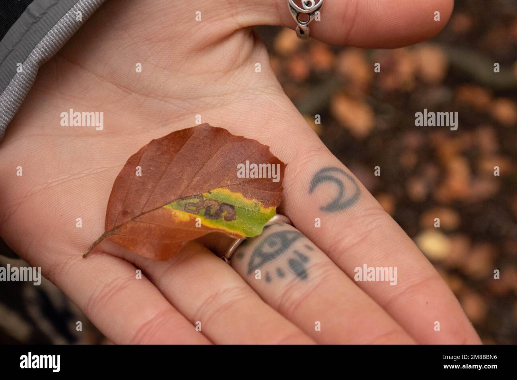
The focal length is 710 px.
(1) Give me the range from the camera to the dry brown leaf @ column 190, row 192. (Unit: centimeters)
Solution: Looks like 18.4 centimeters.
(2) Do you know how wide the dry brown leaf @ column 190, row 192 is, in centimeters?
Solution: Around 2.8 centimeters, I'd say.
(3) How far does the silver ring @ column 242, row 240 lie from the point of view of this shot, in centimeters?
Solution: Looks like 18.5 centimeters.
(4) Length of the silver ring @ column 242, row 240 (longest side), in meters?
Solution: It measures roughly 0.020 meters.
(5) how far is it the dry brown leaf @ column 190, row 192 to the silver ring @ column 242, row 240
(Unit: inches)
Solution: About 0.7 inches, straight-line.
